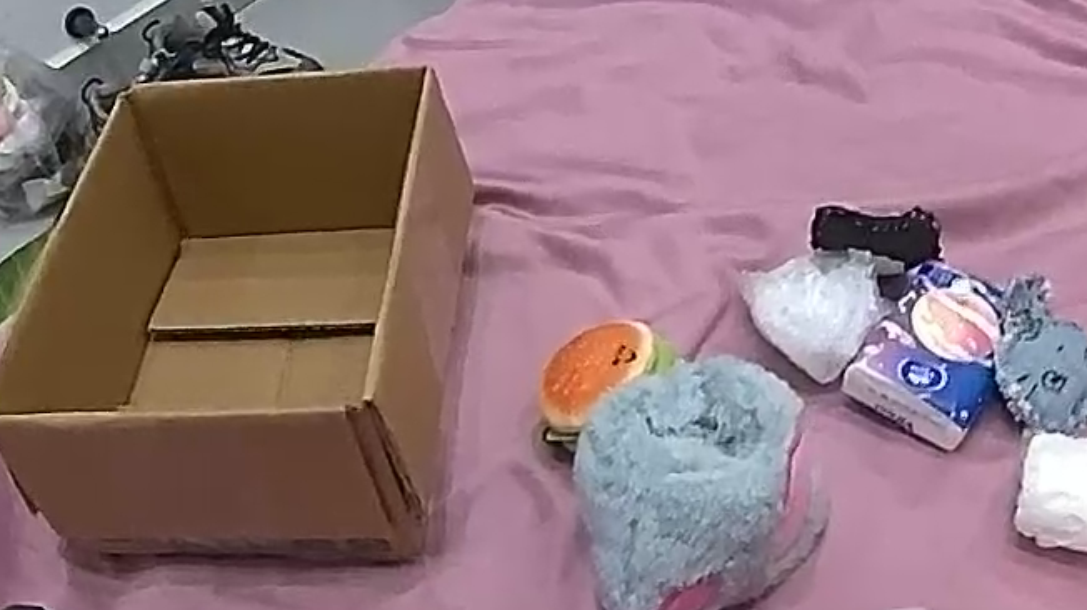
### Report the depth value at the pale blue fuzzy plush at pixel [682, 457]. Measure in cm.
42.2 centimetres

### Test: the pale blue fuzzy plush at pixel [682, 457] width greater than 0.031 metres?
yes

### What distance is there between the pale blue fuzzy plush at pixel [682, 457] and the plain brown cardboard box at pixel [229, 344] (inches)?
10.0 inches

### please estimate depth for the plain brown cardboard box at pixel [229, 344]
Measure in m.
0.589 metres

